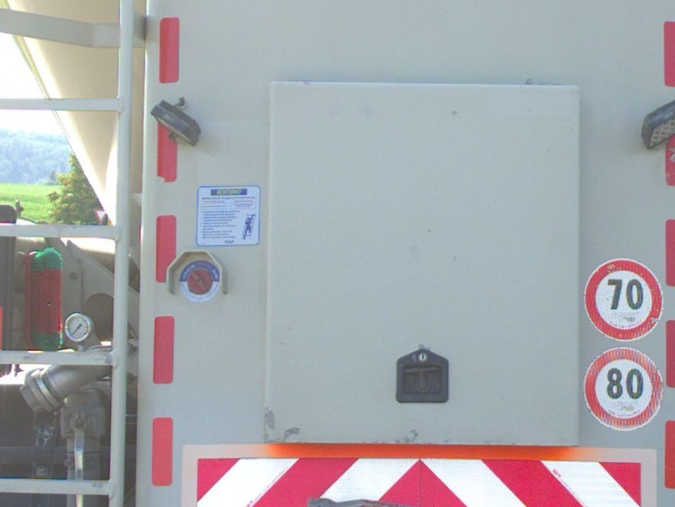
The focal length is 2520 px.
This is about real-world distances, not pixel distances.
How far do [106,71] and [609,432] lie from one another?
171 cm

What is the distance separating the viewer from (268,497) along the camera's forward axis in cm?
585

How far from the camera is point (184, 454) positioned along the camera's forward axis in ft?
19.5

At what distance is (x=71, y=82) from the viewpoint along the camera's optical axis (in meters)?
7.23

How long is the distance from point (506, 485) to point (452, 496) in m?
0.13

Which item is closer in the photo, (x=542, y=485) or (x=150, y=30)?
(x=542, y=485)

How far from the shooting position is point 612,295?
5921mm

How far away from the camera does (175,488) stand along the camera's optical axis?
233 inches

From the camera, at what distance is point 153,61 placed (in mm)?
6217

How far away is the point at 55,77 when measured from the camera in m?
6.78

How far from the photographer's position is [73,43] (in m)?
6.98

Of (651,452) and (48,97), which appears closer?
(651,452)

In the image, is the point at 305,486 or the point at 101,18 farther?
the point at 101,18

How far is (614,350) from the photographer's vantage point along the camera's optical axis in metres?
5.91

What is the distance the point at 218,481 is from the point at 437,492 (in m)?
0.52

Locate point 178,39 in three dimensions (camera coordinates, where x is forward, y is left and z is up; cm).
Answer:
(615, 39, 52)

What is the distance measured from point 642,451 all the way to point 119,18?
6.01ft

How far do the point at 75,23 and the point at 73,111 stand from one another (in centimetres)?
61

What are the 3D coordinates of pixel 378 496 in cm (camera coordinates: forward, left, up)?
(582, -10, -56)

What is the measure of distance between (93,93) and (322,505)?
65.4 inches

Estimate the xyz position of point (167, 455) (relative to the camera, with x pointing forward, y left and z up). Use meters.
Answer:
(5.99, 0.40, -0.47)
